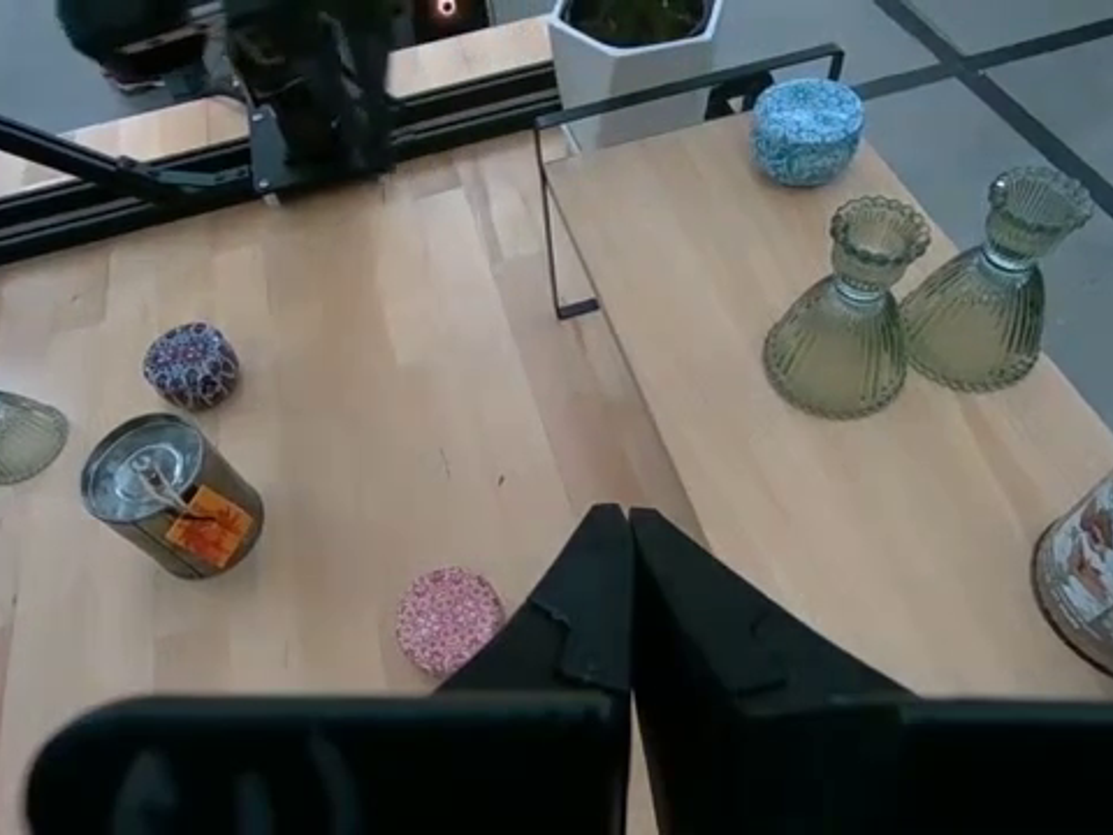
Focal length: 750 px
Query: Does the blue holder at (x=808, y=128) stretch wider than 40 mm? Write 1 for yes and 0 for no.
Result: 1
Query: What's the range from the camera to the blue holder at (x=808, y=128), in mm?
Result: Roughly 421 mm.
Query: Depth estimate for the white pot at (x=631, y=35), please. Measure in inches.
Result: Roughly 22.7 in from the viewpoint.
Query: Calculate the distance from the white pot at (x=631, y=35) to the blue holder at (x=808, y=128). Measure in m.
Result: Around 0.219 m, point to point.
